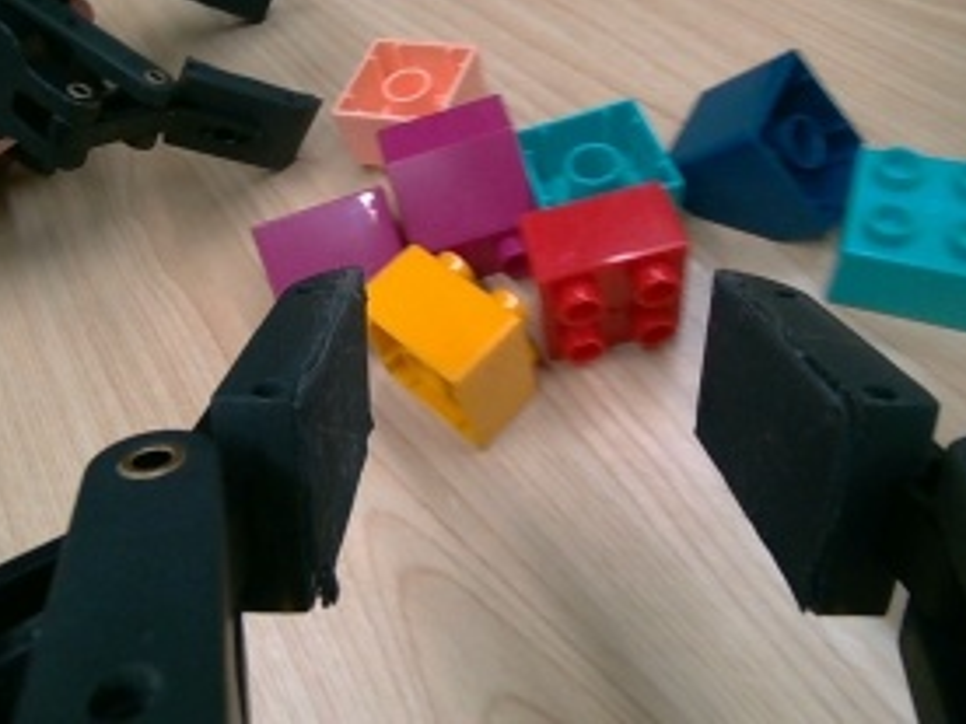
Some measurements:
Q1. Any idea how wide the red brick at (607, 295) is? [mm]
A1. 30 mm.

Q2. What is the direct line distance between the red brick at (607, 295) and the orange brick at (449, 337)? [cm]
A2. 3.5 cm.

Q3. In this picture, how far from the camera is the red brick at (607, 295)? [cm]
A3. 15.8 cm.

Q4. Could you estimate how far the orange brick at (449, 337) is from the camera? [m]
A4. 0.148 m.

